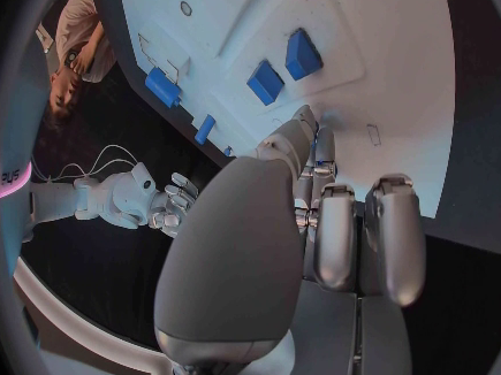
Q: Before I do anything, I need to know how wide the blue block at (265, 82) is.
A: It's about 0.02 metres across.
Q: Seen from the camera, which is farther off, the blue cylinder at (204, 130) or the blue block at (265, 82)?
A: Looks like the blue cylinder.
